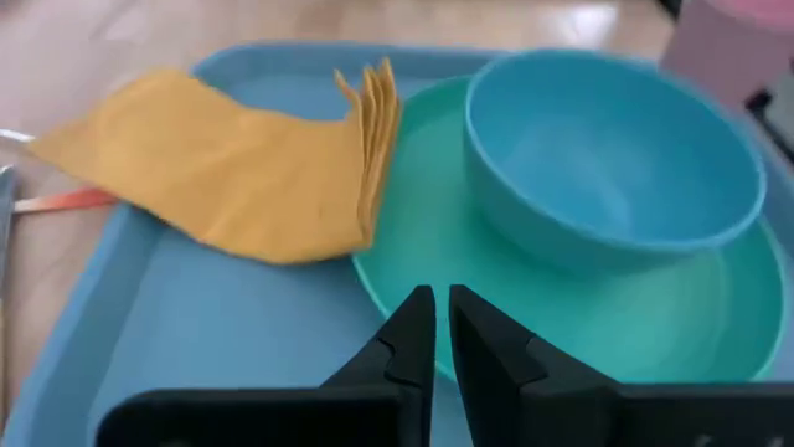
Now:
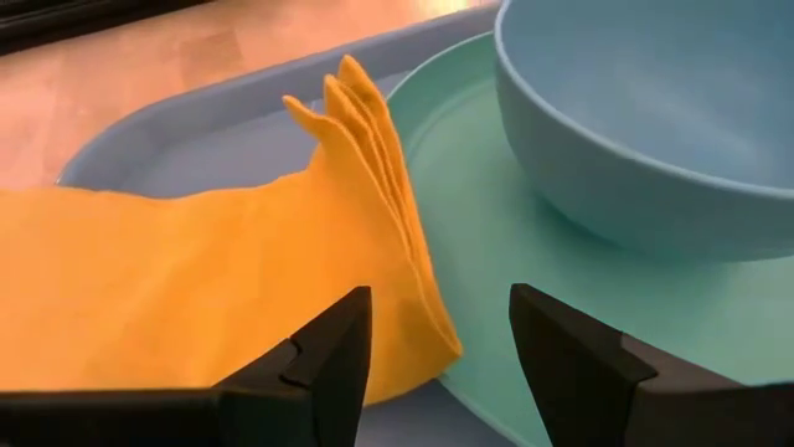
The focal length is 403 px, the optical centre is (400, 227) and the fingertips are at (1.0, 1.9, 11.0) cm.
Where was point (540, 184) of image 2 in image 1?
[478, 202]
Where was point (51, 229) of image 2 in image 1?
[176, 101]
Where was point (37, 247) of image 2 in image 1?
[165, 109]
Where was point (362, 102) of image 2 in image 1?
[381, 90]
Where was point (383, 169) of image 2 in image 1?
[371, 135]
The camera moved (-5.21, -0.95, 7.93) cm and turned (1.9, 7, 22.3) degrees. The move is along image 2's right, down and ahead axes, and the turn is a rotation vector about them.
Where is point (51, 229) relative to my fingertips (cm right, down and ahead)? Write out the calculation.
In image 1: (176, 101)
Lens distortion: small
Without the rotation = (176, 101) rotated by (-1.9, -7, -22.3) degrees = (77, 216)
Disparity in x = 77 − 51 = 26 px
Pixels from centre = 77 − 400 = -323 px
Depth = (focal length × move right − pixels from centre × move ahead) / disparity = (403 × (-5.21) − (-323) × 7.93) / 26 = (-2099.63 − (-2561.39)) / 26 = 461.76 / 26 = 17.8 cm
Right of the camera ≈ -15.6 cm
Down from the camera ≈ 0.1 cm
From the fingertips = (right, down, depth) − fingertips = (-15.6, 0.1, 17.8) − (1.0, 1.9, 11.0) = (-16.6, -1.8, 6.8) cm
If I closed now, would that point be between the fingertips? no
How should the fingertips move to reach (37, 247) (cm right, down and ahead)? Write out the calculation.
In image 1: (165, 109)
Lens distortion: small
Without the rotation = (165, 109) rotated by (-1.9, -7, -22.3) degrees = (68, 229)
Disparity in x = 68 − 37 = 31 px
Pixels from centre = 68 − 400 = -332 px
Depth = (focal length × move right − pixels from centre × move ahead) / disparity = (403 × (-5.21) − (-332) × 7.93) / 31 = (-2099.63 − (-2632.76)) / 31 = 533.13 / 31 = 17.2 cm
Right of the camera ≈ -15.7 cm
Down from the camera ≈ 0.9 cm
From the fingertips = (right, down, depth) − fingertips = (-15.7, 0.9, 17.2) − (1.0, 1.9, 11.0) = (-16.7, -1.0, 6.2) cm
If I closed now, would that point be between the fingertips? no
